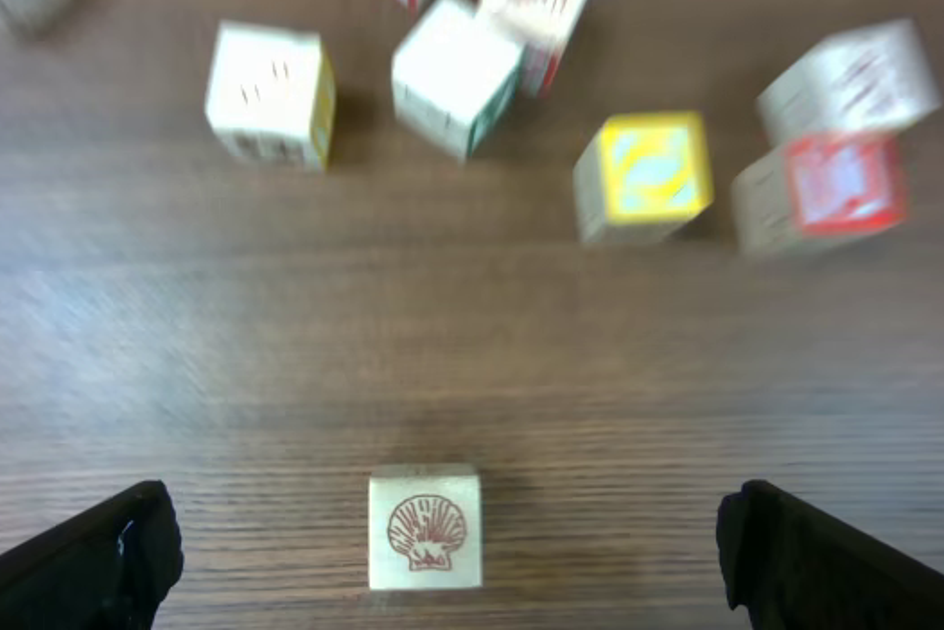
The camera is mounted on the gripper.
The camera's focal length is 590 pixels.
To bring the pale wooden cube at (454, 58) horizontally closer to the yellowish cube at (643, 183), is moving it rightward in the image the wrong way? No
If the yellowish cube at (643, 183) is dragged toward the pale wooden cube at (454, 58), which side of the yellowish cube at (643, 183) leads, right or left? Left
